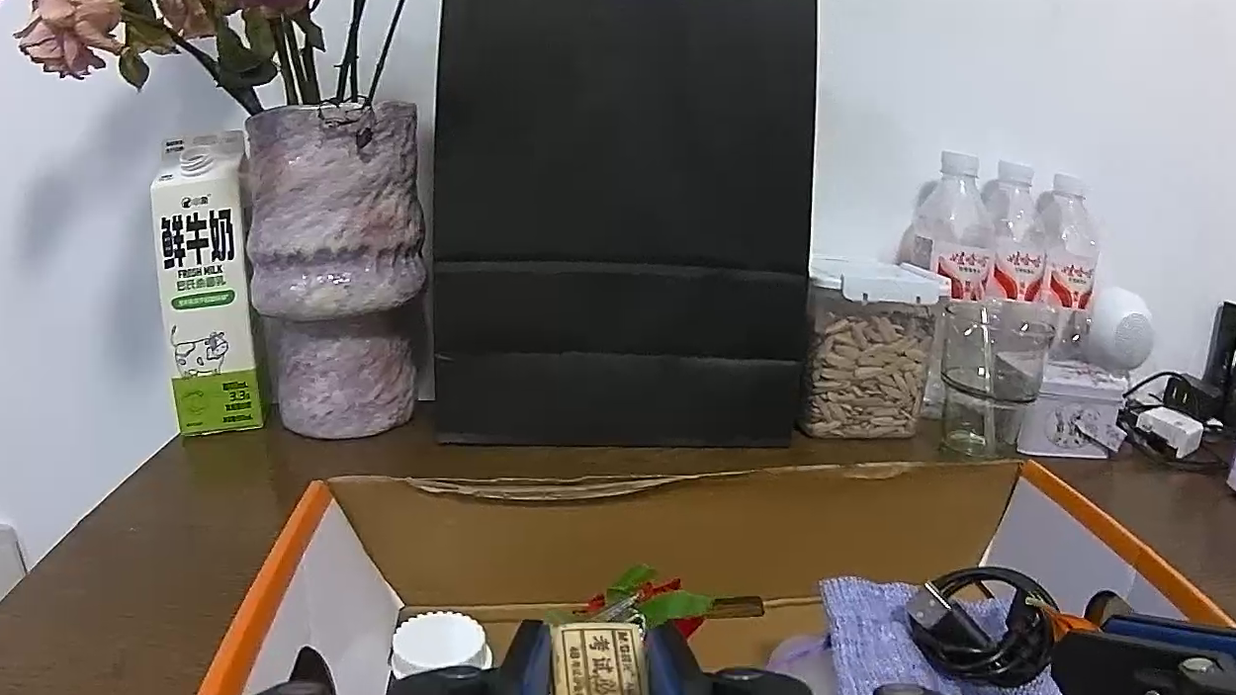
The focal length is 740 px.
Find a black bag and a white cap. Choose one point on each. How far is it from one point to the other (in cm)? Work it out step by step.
Black bag: pixel (627, 132), depth ≈ 44.5 cm
White cap: pixel (435, 642), depth ≈ 27.9 cm
Difference in the image plane ≈ 29.4 cm
Depth difference = 44.5 − 27.9 = 16.6 cm
Total distance = √(difference in the image plane² + depth difference²) = √(29.4² + 16.6²) = 33.8 cm
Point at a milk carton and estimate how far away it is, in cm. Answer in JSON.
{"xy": [199, 217], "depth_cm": 46.2}
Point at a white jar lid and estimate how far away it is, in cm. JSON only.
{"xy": [863, 280], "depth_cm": 47.6}
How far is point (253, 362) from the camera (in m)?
0.52
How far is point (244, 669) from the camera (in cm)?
18.4
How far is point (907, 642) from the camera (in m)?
0.22
